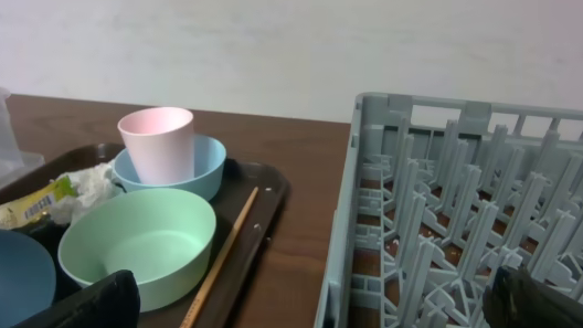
* **farther object (the surface at (179, 16) | the surface at (155, 114)):** The surface at (179, 16).
* **farther object (the surface at (510, 299) | the surface at (189, 4)):** The surface at (189, 4).
* **farther object (the surface at (295, 272) | the surface at (472, 152)):** The surface at (472, 152).
* **range to the surface at (45, 107):** 0.658m.
* **spatial distance the surface at (295, 272) to the surface at (510, 299):** 0.250m.
